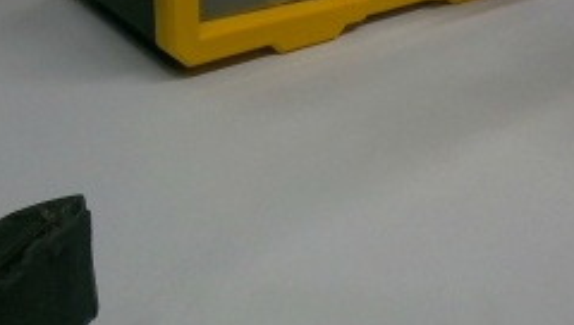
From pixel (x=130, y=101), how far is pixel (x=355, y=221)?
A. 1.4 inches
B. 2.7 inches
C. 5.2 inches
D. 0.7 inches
C.
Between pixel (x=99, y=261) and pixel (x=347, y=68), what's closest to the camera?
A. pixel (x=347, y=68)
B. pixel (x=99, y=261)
B.
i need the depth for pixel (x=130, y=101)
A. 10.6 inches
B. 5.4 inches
A.
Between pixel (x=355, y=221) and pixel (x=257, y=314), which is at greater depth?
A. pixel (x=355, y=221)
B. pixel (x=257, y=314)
A.
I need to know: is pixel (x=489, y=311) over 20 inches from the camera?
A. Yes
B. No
B.
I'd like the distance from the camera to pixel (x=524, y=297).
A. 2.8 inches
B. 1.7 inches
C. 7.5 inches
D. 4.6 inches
C.
